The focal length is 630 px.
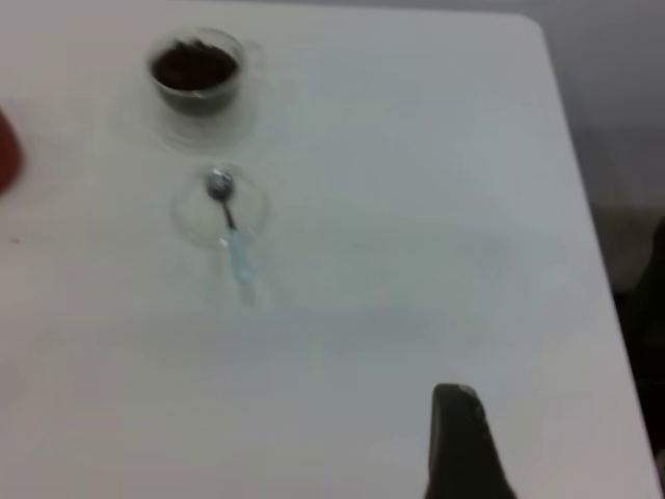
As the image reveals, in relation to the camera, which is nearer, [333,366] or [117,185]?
[333,366]

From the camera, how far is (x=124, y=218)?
552 millimetres

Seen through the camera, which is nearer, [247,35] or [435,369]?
[435,369]

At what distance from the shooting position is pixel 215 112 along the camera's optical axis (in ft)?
1.953

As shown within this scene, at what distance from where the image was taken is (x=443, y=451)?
9.8 cm

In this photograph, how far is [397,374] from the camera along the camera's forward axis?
0.495 metres

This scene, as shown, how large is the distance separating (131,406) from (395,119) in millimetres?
363

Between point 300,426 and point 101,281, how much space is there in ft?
0.664

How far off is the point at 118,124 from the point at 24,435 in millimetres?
295

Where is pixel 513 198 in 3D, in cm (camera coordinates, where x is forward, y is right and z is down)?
(58.8, 17.3, -5.4)

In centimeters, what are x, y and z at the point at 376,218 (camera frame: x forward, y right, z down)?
(56.8, 4.4, -3.3)

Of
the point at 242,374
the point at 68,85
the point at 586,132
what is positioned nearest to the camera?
the point at 242,374

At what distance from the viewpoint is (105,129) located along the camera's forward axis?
602 mm

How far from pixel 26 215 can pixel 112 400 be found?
0.620ft

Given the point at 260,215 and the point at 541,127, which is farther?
the point at 541,127

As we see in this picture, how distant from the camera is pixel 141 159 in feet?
1.924

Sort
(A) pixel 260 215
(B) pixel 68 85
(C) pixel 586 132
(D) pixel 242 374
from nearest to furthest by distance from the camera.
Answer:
(D) pixel 242 374, (A) pixel 260 215, (B) pixel 68 85, (C) pixel 586 132

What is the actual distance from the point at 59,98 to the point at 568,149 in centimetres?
49.7

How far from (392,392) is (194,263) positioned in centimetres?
19.5

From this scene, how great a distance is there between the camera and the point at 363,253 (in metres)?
0.549

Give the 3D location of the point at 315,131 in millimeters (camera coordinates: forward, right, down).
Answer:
(616, -12, -121)

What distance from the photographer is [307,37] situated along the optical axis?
2.235 ft

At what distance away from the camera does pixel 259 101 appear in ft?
2.075
